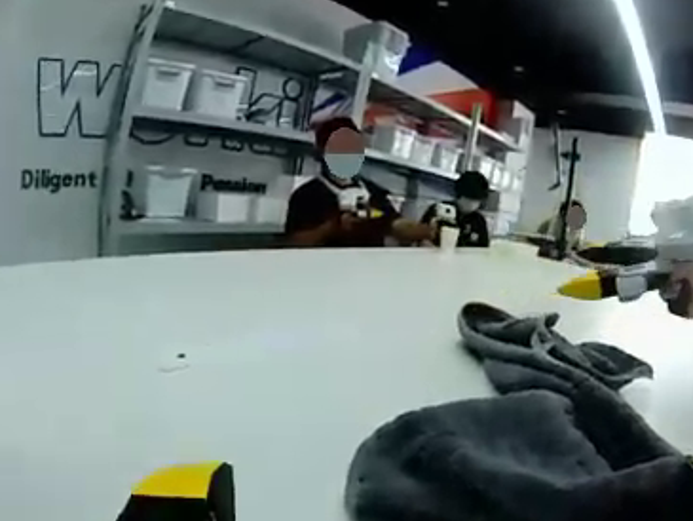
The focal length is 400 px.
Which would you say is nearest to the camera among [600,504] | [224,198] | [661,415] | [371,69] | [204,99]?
[600,504]

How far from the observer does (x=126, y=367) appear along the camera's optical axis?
353 mm

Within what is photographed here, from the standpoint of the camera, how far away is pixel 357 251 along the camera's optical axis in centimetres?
129.9

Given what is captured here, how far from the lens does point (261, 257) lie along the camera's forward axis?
102.0 cm

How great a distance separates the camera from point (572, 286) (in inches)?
14.50

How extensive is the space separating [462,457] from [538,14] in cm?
393.1

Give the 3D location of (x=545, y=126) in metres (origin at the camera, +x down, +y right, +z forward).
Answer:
(-2.206, 3.022, 5.575)

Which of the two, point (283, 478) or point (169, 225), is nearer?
point (283, 478)

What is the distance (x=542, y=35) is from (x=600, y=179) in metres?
3.071

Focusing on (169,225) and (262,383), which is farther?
(169,225)

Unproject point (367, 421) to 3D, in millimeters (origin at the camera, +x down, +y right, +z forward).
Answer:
(131, 13, 314)

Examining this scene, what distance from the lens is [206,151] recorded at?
8.546ft

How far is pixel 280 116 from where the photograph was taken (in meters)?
2.959

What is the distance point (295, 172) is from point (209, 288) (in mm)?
2593

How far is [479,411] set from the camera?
9.11 inches

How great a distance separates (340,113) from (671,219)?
10.356 feet

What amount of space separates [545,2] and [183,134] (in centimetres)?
304.1

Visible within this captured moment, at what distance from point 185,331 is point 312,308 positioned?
21.5 cm

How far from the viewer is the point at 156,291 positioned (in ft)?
2.030

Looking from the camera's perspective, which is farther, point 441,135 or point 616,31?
point 441,135

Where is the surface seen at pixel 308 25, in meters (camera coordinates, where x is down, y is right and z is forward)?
(-1.889, -0.427, 2.898)

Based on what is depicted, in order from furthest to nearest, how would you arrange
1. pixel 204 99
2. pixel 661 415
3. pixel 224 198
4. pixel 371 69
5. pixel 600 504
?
pixel 371 69
pixel 224 198
pixel 204 99
pixel 661 415
pixel 600 504

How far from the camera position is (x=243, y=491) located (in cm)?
21.7
